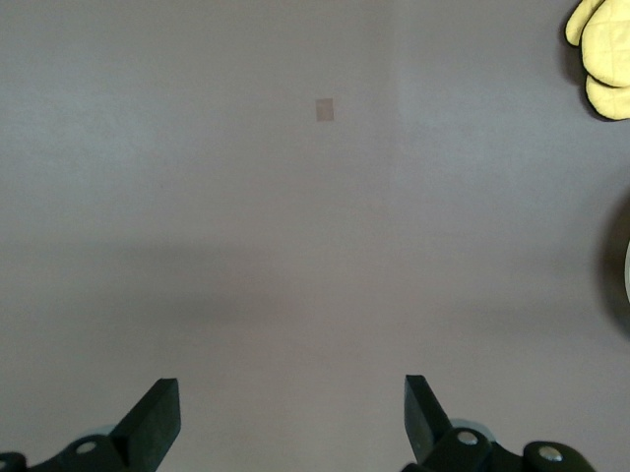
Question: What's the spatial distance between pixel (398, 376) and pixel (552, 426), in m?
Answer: approximately 0.253 m

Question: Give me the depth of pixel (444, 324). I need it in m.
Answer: approximately 0.557 m

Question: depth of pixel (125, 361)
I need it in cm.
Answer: approximately 57.3 cm

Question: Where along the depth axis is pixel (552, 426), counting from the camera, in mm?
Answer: approximately 578 mm

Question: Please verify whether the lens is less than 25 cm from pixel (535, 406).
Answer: nope

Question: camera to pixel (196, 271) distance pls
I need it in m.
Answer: approximately 0.550 m

